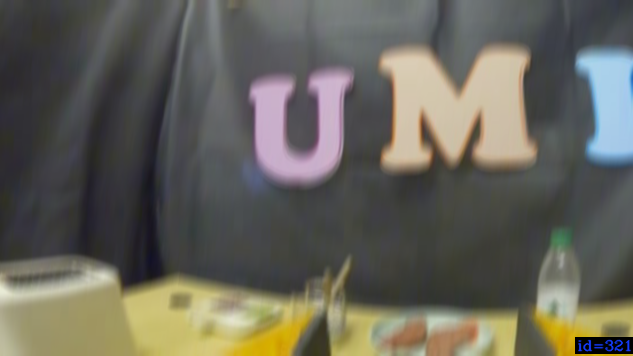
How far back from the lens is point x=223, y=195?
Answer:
1.085 m
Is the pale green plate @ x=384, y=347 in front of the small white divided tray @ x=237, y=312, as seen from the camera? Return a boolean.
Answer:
true
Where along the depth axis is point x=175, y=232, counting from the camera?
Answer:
1.095 m
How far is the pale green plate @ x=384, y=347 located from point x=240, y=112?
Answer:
0.828 m
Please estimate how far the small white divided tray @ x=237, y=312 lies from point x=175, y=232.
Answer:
0.478 m
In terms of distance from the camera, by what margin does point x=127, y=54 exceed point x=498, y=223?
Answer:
0.181 m
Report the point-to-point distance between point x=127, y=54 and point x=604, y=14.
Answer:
1.347 m
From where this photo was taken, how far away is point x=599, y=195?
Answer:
0.677 m
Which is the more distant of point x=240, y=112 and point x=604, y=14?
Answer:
point x=240, y=112
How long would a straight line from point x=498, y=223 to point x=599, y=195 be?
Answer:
0.253 m
